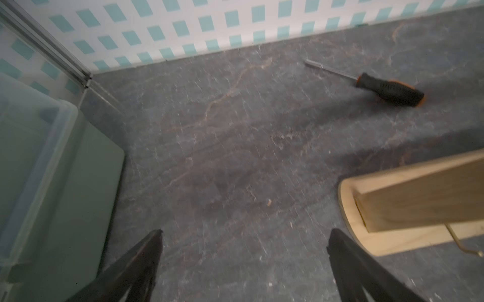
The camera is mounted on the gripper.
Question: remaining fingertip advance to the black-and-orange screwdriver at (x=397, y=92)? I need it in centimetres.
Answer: Roughly 21.4 centimetres.

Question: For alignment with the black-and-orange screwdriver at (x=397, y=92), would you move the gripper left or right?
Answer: Right, judging by the image.

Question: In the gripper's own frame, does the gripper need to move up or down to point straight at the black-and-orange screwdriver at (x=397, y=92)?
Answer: The gripper should go up.

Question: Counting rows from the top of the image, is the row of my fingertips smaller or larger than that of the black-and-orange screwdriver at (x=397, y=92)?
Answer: The row number is larger for the fingertips.

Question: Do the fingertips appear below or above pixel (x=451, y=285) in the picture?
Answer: In the picture, the fingertips are above pixel (x=451, y=285).

